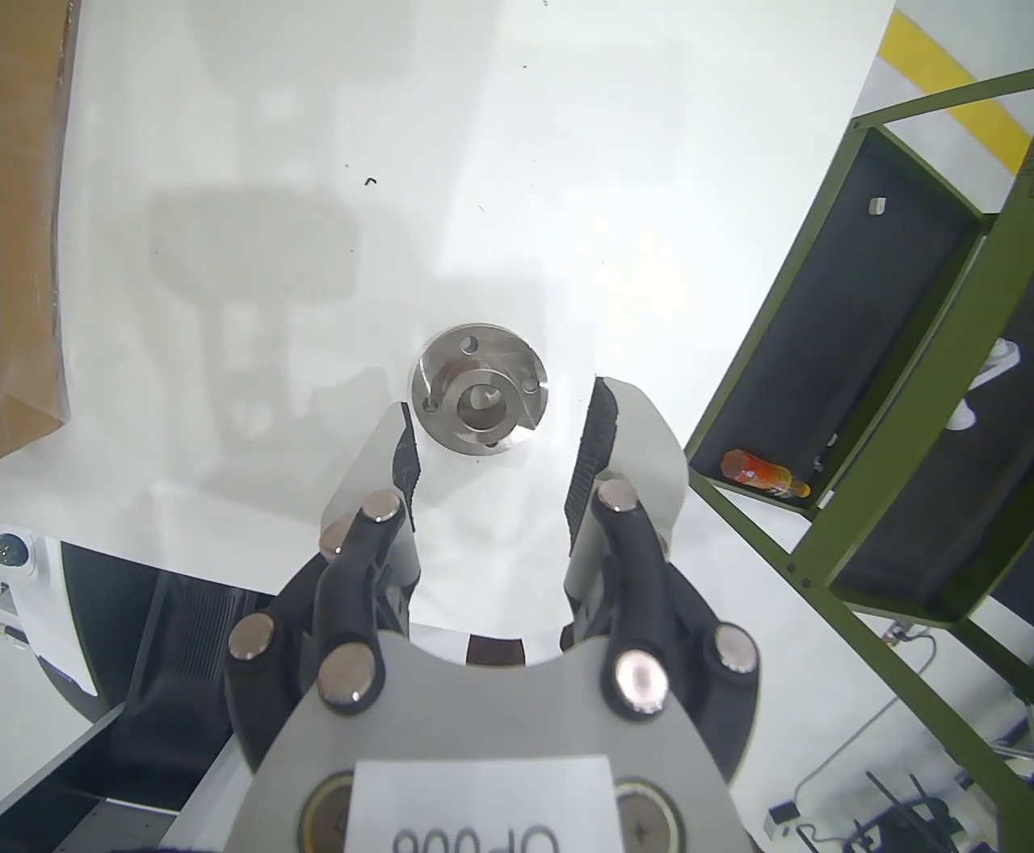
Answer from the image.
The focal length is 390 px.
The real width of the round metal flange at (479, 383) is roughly 6 cm.
